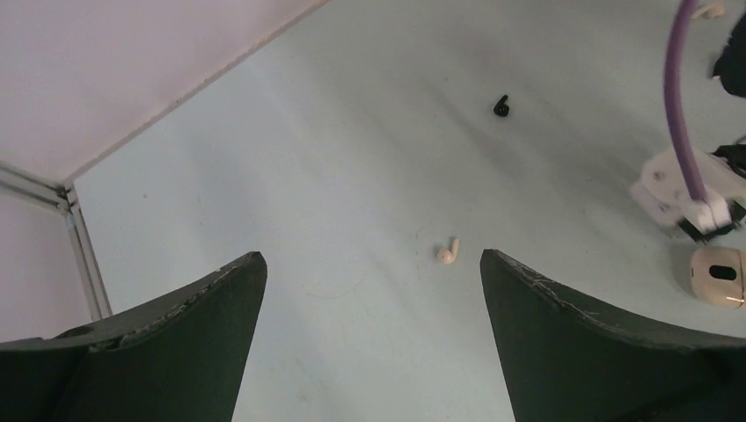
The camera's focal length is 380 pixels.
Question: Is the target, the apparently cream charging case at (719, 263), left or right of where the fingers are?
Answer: Right

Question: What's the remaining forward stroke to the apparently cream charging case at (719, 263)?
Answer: 9.9 centimetres

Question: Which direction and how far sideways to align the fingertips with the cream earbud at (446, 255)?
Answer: Right by 7.6 centimetres

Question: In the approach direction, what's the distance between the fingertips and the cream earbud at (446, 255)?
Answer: 14.1 centimetres

